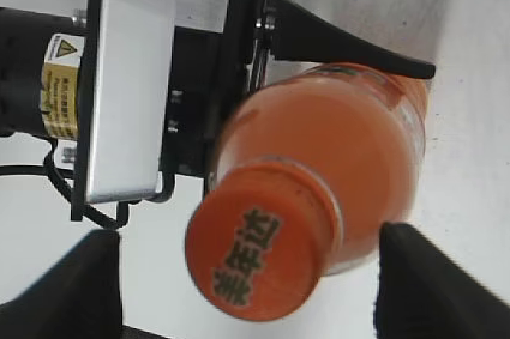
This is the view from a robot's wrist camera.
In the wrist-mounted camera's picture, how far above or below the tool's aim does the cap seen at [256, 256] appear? Move 0.5 centimeters up.
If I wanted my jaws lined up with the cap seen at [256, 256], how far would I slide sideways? 0.1 centimeters right to line up with the cap seen at [256, 256].
